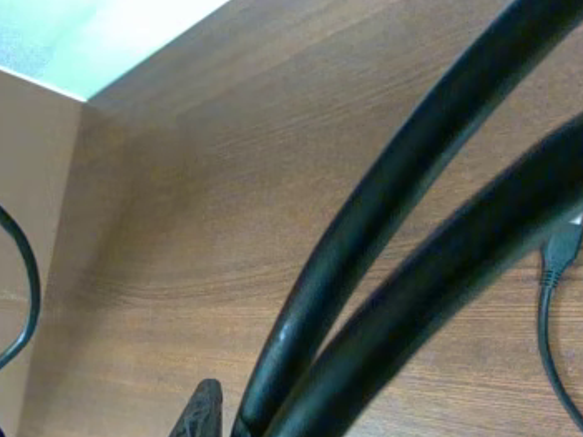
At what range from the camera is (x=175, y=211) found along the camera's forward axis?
70.3 centimetres

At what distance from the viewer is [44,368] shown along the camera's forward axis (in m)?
0.876

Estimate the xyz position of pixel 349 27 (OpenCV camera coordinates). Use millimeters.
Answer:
(58, -193, 547)

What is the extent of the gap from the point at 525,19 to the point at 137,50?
2.943 ft

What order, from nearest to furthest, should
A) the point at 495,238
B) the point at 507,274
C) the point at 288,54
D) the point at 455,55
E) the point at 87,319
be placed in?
the point at 495,238 → the point at 507,274 → the point at 455,55 → the point at 288,54 → the point at 87,319

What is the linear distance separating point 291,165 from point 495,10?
0.761ft

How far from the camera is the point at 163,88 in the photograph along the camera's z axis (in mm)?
819

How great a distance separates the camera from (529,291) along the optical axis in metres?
0.361

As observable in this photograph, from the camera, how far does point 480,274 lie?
56 mm

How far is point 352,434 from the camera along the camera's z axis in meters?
0.427

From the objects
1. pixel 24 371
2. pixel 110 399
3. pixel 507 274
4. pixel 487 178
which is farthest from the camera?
pixel 24 371

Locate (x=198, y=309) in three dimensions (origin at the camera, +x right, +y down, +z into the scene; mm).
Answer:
(-107, 104, 612)

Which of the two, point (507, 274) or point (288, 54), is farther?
point (288, 54)

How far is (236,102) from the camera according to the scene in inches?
26.07

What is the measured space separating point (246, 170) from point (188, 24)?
0.321 meters

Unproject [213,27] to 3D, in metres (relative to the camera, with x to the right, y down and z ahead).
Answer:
(-0.111, -0.270, 0.753)

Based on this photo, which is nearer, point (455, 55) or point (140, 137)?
point (455, 55)

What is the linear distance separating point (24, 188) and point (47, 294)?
20.0 centimetres

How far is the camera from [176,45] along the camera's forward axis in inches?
32.43

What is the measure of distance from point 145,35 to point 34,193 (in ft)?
1.211

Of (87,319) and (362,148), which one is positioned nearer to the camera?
(362,148)

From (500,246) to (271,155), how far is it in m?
0.539

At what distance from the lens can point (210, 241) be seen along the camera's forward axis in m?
0.629
